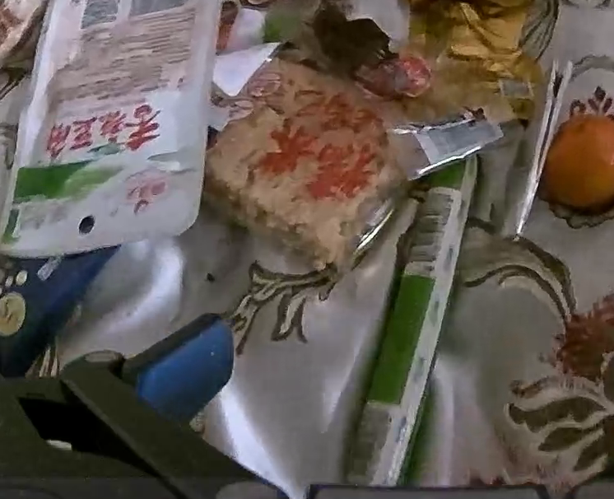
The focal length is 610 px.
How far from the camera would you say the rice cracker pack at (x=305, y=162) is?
Around 22.7 cm

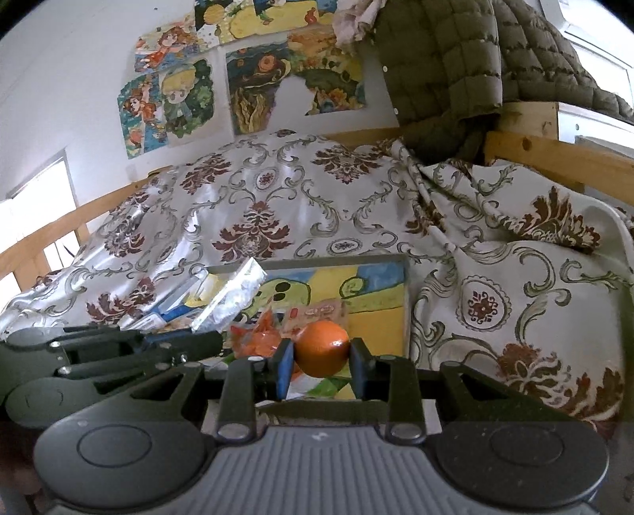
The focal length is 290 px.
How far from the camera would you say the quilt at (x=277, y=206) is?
Around 63.4 cm

